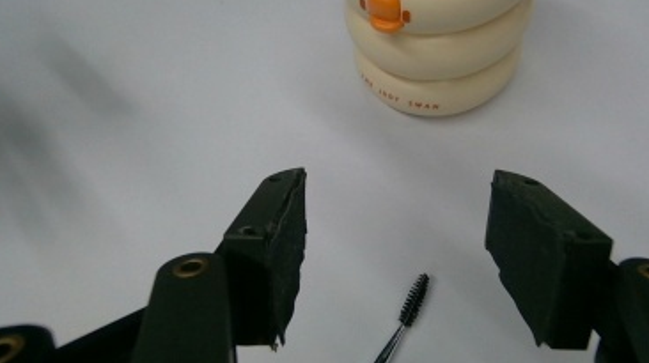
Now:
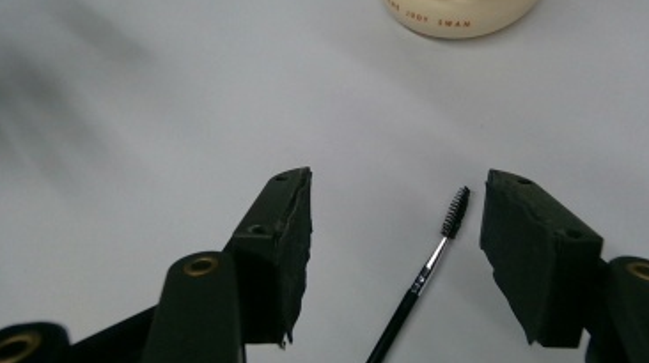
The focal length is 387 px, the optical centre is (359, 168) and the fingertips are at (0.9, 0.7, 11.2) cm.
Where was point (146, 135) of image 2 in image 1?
[123, 193]
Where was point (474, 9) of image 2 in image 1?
[445, 92]
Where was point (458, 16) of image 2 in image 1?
[428, 99]
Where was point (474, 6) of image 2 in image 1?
[445, 89]
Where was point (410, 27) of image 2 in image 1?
[385, 102]
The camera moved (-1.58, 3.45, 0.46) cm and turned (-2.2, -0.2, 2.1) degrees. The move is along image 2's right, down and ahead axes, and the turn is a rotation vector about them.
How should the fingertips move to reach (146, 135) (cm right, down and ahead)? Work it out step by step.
In image 1: (123, 193)
Lens distortion: small
Without the rotation = (123, 193) rotated by (2.2, 0.2, -2.1) degrees = (126, 187)
Shift in y = 187 - 135 = 52 px
Pixels from centre = 187 - 168 = 19 px
Depth = (focal length · move down - pixels from centre · move ahead) / shift = (387 · 3.45 - 19 · 0.46) / 52 = (1335.15 - 8.74) / 52 = 1326.41 / 52 = 25.5 cm
Right of the camera = (x - centre x) · depth / focal length = (146 - 359) · 25.5 / 387 = -14.0 cm
Down from the camera = (y - centre y) · depth / focal length = (135 - 168) · 25.5 / 387 = -2.2 cm
Offset = (right, down, depth) - fingertips = (-14.0, -2.2, 25.5) - (0.9, 0.7, 11.2) = (-14.9, -2.9, 14.3) cm
Would closing now pinch that exact spot? no
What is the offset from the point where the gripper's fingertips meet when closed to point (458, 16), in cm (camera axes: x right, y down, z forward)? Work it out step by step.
In image 1: (428, 99)
Lens distortion: small
Without the rotation = (428, 99) rotated by (2.2, 0.2, -2.1) degrees = (427, 81)
Shift in y = 81 - 16 = 65 px
Pixels from centre = 81 - 168 = -87 px
Depth = (focal length · move down - pixels from centre · move ahead) / shift = (387 · 3.45 - (-87) · 0.46) / 65 = (1335.15 - (-40.02)) / 65 = 1375.17 / 65 = 21.2 cm
Right of the camera = (x - centre x) · depth / focal length = (458 - 359) · 21.2 / 387 = 5.4 cm
Down from the camera = (y - centre y) · depth / focal length = (16 - 168) · 21.2 / 387 = -8.3 cm
Offset = (right, down, depth) - fingertips = (5.4, -8.3, 21.2) - (0.9, 0.7, 11.2) = (4.5, -9.0, 10.0) cm
Would closing now pinch that exact spot? no
